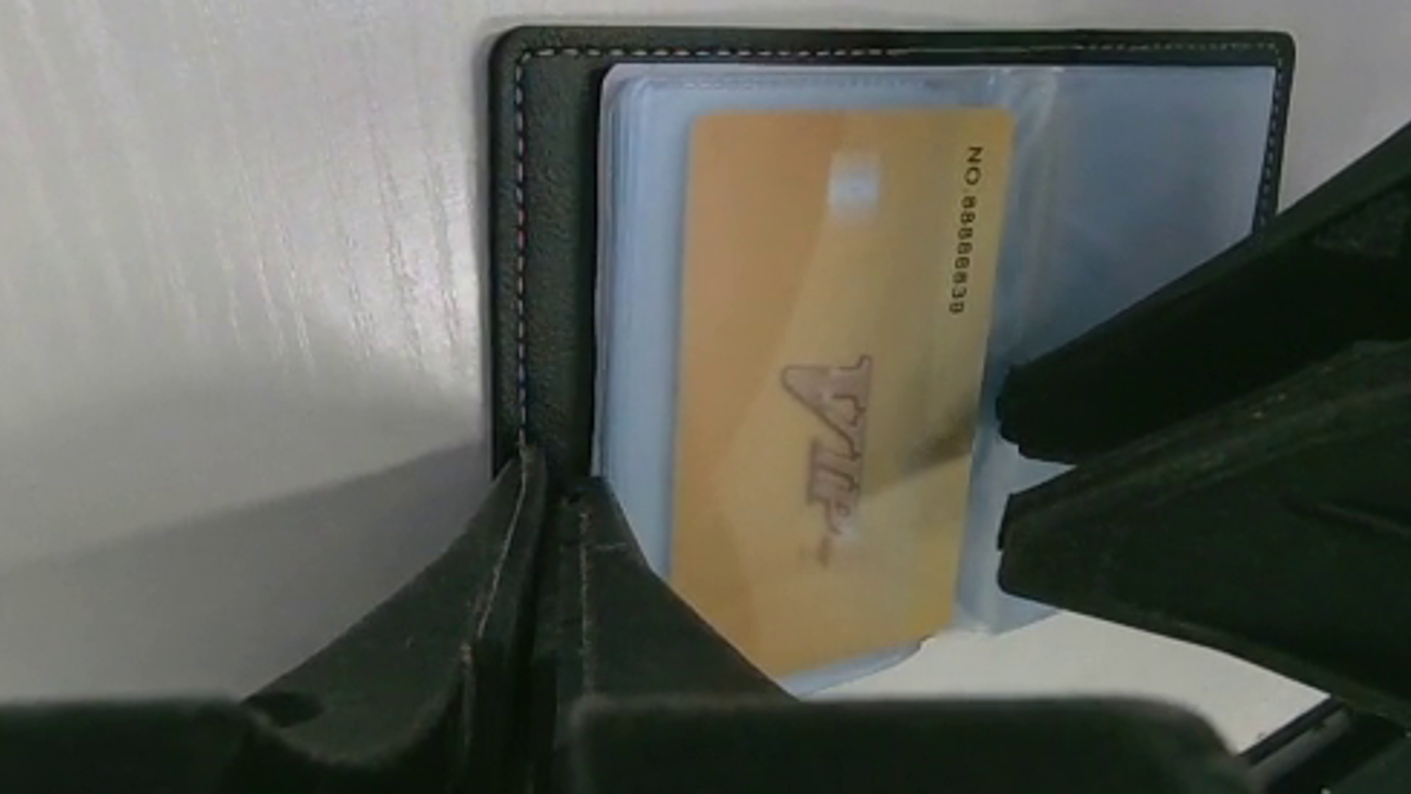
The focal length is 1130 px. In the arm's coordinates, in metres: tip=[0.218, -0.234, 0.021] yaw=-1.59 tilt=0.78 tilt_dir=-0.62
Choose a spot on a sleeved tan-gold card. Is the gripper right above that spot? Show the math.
Sleeved tan-gold card: pixel (844, 229)
Where the gripper would land: (533, 481)
Error right in the picture ~ 0.041 m
Error up in the picture ~ 0.034 m
Picture right, in the arm's axes = (cos(yaw), sin(yaw)) = (cos(-1.59), sin(-1.59)) = (-0.019, -1.000)
Picture up, in the arm's axes = (-sin(yaw), cos(yaw)) = (1.000, -0.019)
Move = error right * picture right + error up * picture up = 0.041 * (-0.019, -1.000) + 0.034 * (1.000, -0.019) = (0.033, -0.042) m
Goal = tip + move = (0.218, -0.234) + (0.033, -0.042) = (0.251, -0.276) m
Length of the move = sqrt(0.033**2 + (-0.042)**2) = 0.053 m
Lined up (within 0.02 m)? 0.053 >= 0.02, so no
